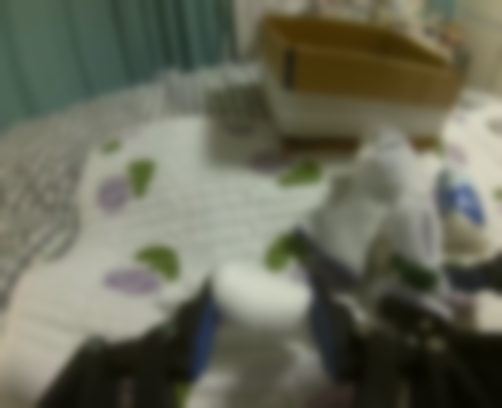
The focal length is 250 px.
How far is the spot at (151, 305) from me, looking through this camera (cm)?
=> 14.9 centimetres
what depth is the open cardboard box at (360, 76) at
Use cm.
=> 17.8 centimetres
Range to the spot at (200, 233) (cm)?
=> 19.6 centimetres
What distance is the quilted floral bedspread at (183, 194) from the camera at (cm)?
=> 21.3 centimetres
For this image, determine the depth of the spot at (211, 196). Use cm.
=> 21.0 centimetres
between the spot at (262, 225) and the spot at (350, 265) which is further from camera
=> The spot at (262, 225)
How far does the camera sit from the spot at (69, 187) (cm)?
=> 23.7 centimetres
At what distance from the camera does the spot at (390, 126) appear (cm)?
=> 22.0 centimetres
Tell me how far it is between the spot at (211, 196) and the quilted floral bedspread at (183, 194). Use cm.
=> 2.5 centimetres
